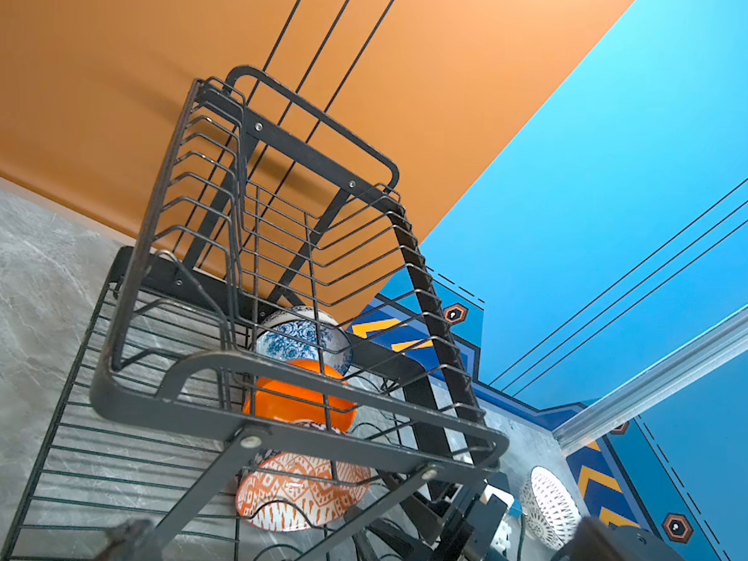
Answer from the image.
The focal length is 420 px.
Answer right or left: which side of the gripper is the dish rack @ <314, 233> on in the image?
left
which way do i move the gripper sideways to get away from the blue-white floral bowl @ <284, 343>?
right
